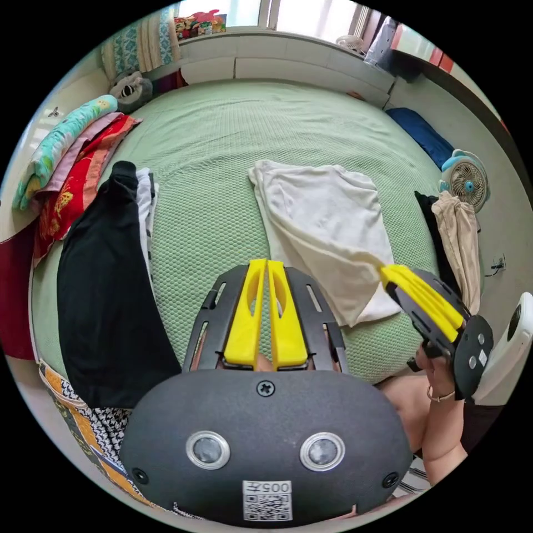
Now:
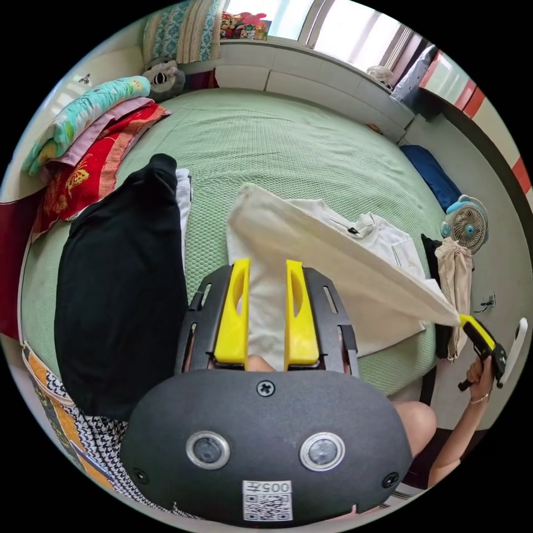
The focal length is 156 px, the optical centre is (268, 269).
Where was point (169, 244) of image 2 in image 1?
[130, 236]
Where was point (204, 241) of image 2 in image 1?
[169, 229]
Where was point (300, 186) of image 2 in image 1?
[263, 158]
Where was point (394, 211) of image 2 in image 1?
[379, 170]
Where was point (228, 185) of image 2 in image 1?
[190, 172]
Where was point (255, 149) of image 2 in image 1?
[217, 134]
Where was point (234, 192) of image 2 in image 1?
[195, 178]
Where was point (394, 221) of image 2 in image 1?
[380, 179]
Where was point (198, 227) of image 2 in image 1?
[163, 217]
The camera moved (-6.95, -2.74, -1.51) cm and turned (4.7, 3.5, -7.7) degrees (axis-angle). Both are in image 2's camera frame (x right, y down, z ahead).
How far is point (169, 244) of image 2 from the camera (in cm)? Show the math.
In image 1: (130, 236)
Lens distortion: too large to triangulate
Estimated depth: about 16.7 cm
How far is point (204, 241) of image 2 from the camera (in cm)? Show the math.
In image 1: (169, 229)
Lens distortion: too large to triangulate
Estimated depth: about 24.1 cm
